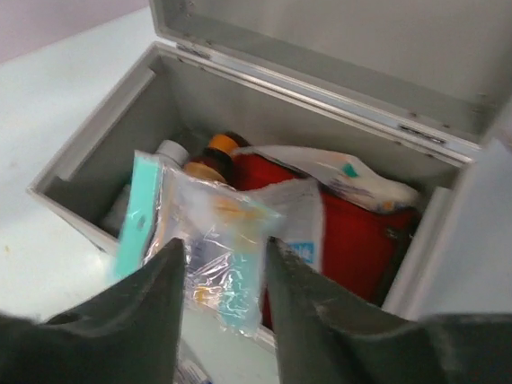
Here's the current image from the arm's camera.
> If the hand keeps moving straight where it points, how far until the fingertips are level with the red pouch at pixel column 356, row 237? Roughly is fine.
roughly 83 millimetres
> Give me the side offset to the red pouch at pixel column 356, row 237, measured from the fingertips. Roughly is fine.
98 millimetres to the right
